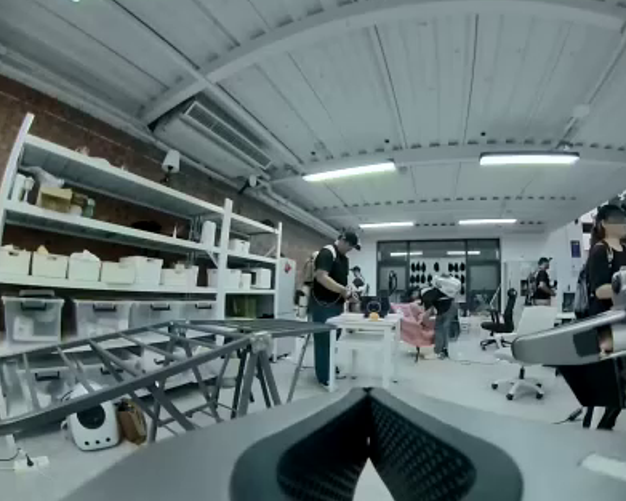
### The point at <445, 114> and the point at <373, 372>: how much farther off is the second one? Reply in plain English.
The offset in depth of the point at <373, 372> relative to the point at <445, 114> is 0.64 m.

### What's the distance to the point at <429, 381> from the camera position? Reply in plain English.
The point at <429, 381> sits 2.28 m from the camera.

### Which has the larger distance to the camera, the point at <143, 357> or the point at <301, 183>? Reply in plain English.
When the point at <143, 357> and the point at <301, 183> are compared by camera distance, the farther is the point at <301, 183>.

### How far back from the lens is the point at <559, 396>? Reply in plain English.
Looking through the camera, the point at <559, 396> is about 1.32 m away.

